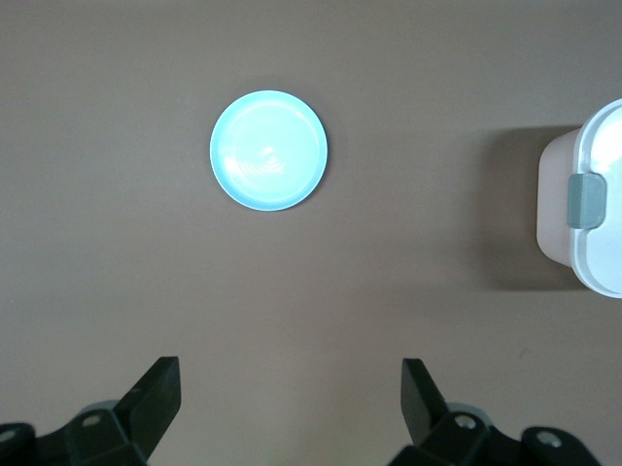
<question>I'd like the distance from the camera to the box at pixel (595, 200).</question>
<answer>0.43 m</answer>
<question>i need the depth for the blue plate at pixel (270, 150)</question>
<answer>0.60 m</answer>
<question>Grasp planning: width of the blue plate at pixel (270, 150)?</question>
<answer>0.19 m</answer>
